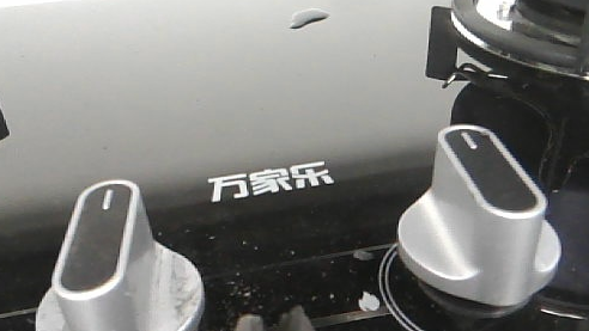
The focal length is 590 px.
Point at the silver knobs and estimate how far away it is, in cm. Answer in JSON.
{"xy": [116, 280], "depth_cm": 13.0}
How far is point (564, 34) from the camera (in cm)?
30.0
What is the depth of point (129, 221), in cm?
14.7
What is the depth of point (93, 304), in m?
0.127
